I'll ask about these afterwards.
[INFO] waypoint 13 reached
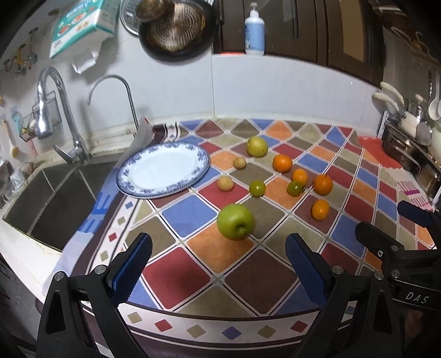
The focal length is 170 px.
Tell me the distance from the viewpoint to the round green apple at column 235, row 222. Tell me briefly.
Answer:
Its depth is about 0.206 metres.
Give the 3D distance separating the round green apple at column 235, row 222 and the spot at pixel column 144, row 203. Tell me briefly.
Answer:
Roughly 0.179 metres in a straight line.
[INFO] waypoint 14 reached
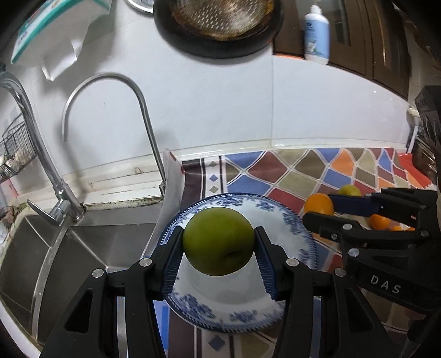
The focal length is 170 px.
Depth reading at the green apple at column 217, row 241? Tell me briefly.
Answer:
About 0.095 metres.
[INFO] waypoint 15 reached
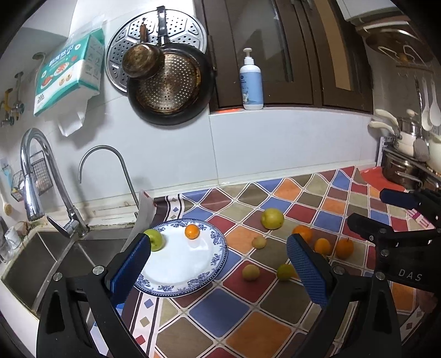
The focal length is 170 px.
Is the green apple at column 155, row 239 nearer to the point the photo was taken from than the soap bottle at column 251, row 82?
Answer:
Yes
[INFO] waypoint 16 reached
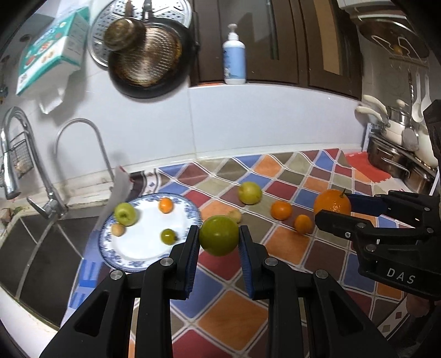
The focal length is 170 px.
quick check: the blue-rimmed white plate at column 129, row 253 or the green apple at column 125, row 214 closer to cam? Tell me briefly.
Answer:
The nearer one is the blue-rimmed white plate.
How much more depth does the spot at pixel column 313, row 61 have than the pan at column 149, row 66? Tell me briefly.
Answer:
by 0.122 metres
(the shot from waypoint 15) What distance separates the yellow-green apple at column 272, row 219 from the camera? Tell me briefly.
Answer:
0.343 metres.
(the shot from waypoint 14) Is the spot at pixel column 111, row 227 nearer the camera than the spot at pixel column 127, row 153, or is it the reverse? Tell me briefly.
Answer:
the spot at pixel column 111, row 227
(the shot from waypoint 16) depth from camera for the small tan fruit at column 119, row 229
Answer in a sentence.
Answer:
The camera is 0.290 metres from the small tan fruit at column 119, row 229.
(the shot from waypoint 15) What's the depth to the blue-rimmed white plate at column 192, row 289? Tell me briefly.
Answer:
The depth is 0.239 metres.
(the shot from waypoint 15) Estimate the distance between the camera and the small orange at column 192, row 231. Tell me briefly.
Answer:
0.358 metres.
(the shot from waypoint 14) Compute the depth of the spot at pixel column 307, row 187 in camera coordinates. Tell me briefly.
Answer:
The depth is 0.309 metres.
